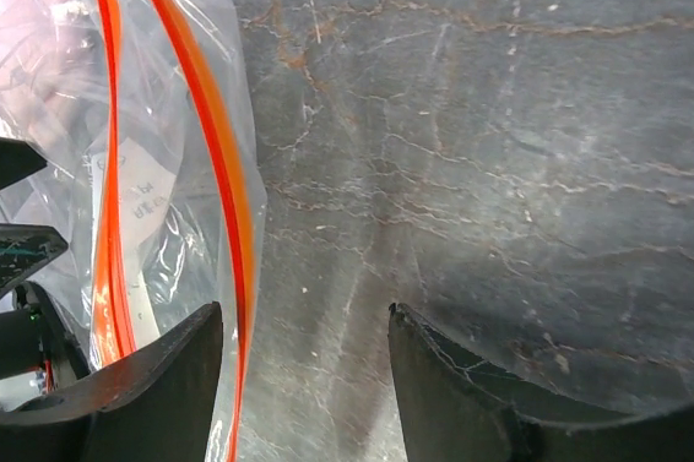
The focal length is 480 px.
**Question:** Where along the depth axis is the bag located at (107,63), counting from the camera? In m, please. A rough figure will do.
**Answer:** 0.29 m

**Question:** How far must the arm move sideways so the gripper is aligned with the bag? In m, please. A rough figure will do.
**Answer:** 0.12 m to the left

